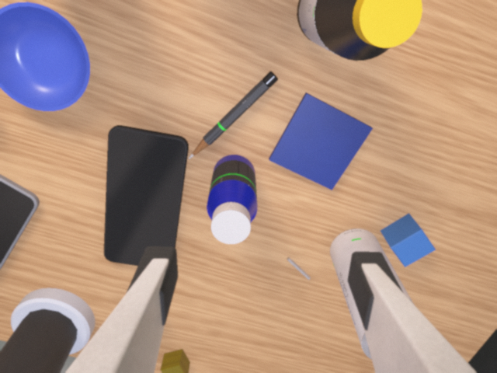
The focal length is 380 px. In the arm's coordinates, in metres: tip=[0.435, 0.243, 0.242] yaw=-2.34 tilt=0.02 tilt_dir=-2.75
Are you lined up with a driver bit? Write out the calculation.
Driver bit: pixel (298, 268)
Where the gripper would land: (251, 93)
Offset right in the image ≈ 0.059 m
Offset up in the image ≈ -0.193 m
Image right, in the arm's axes = (cos(yaw), sin(yaw)) = (cos(-2.34), sin(-2.34)) = (-0.696, -0.718)
Image up, in the arm's axes = (-sin(yaw), cos(yaw)) = (0.718, -0.696)
Move = offset right · image right + offset up · image up = 0.059 · (-0.696, -0.718) + (-0.193) · (0.718, -0.696) = (-0.180, 0.092) m
New position = tip + move = (0.435, 0.243) + (-0.180, 0.092) = (0.255, 0.335) m
Length of the move = √((-0.180)² + 0.092²) = 0.202 m
Lined up (within 0.02 m)? 0.202 ≥ 0.02, so no
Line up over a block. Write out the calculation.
Block: pixel (407, 240)
Where the gripper would land: (251, 93)
Offset right in the image ≈ 0.158 m
Offset up in the image ≈ -0.134 m
Image right, in the arm's axes = (cos(yaw), sin(yaw)) = (cos(-2.34), sin(-2.34)) = (-0.696, -0.718)
Image up, in the arm's axes = (-sin(yaw), cos(yaw)) = (0.718, -0.696)
Move = offset right · image right + offset up · image up = 0.158 · (-0.696, -0.718) + (-0.134) · (0.718, -0.696) = (-0.206, -0.020) m
New position = tip + move = (0.435, 0.243) + (-0.206, -0.020) = (0.229, 0.223) m
Length of the move = √((-0.206)² + (-0.020)²) = 0.207 m
Lined up already (within 0.02 m)? 0.207 ≥ 0.02, so no
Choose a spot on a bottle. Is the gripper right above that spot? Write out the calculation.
Bottle: pixel (232, 199)
Where the gripper would land: (251, 93)
Offset right in the image ≈ -0.014 m
Offset up in the image ≈ -0.066 m
Image right, in the arm's axes = (cos(yaw), sin(yaw)) = (cos(-2.34), sin(-2.34)) = (-0.696, -0.718)
Image up, in the arm's axes = (-sin(yaw), cos(yaw)) = (0.718, -0.696)
Move = offset right · image right + offset up · image up = -0.014 · (-0.696, -0.718) + (-0.066) · (0.718, -0.696) = (-0.038, 0.056) m
New position = tip + move = (0.435, 0.243) + (-0.038, 0.056) = (0.397, 0.299) m
Length of the move = √((-0.038)² + 0.056²) = 0.068 m
Lined up (within 0.02 m)? 0.068 ≥ 0.02, so no
